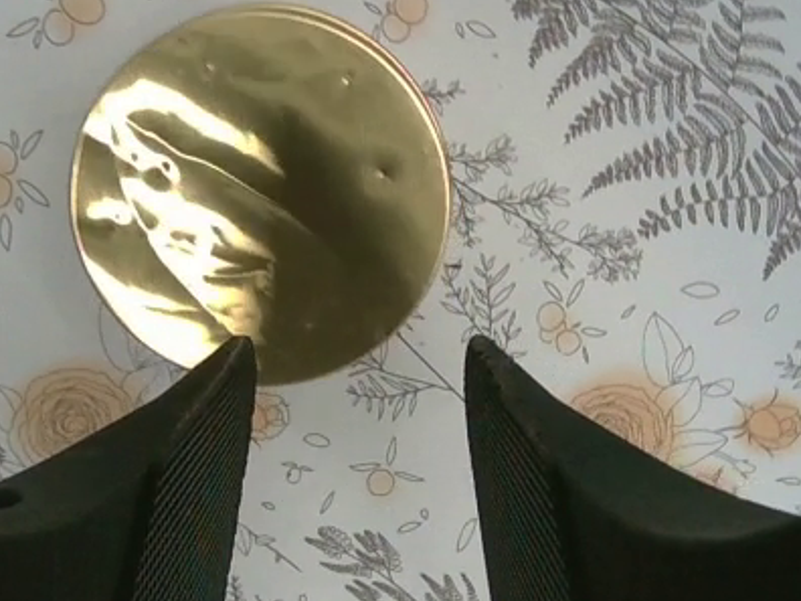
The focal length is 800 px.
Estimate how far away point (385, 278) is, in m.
0.177
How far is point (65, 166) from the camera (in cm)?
23.5
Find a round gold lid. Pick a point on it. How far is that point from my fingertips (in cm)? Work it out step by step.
Where the fingertips would meet: pixel (357, 354), depth ≈ 14.9 cm
Round gold lid: pixel (263, 173), depth ≈ 17.2 cm
Ahead = object depth - fingertip depth = 17.2 - 14.9 = 2.3 cm
Right of the fingertips ≈ -2.0 cm
Down from the fingertips ≈ -3.6 cm
Straight-line distance = √(ahead² + right² + down²) = √(2.3² + (-2.0)² + (-3.6)²) = 4.7 cm
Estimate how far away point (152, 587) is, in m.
0.079
